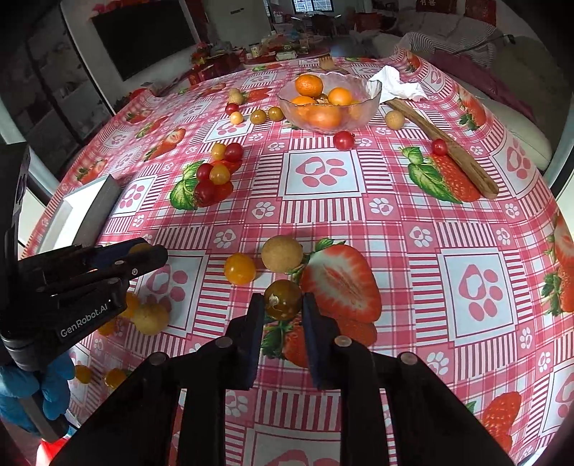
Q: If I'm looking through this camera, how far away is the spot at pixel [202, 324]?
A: ~0.144 m
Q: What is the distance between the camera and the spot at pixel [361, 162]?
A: ~0.194 m
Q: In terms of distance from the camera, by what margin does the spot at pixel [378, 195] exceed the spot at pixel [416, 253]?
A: ~0.031 m
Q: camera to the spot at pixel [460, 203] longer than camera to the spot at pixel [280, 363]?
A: Yes
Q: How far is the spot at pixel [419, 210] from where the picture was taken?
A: ~0.155 m
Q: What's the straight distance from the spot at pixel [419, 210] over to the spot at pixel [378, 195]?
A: ~0.038 m
